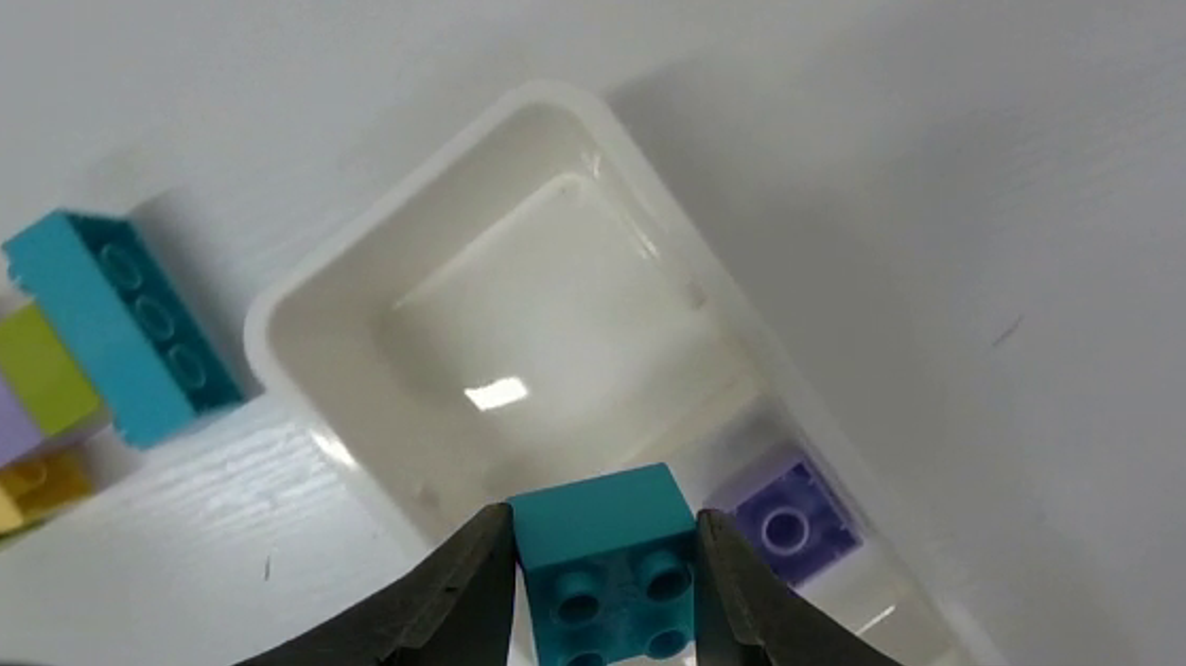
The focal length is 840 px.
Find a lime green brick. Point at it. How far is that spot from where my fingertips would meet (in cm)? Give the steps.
Where the fingertips would meet: at (603, 529), depth: about 14.9 cm
Lime green brick: at (39, 370), depth: about 21.7 cm
Ahead = object depth - fingertip depth = 21.7 - 14.9 = 6.8 cm
Right of the fingertips: about -15.1 cm
Down from the fingertips: about -3.3 cm
Straight-line distance = sqrt(ahead^2 + right^2 + down^2) = sqrt(6.8^2 + (-15.1)^2 + (-3.3)^2) = 16.9 cm
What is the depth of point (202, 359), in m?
0.24
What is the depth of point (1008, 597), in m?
0.26
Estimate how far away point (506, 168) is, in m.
0.21
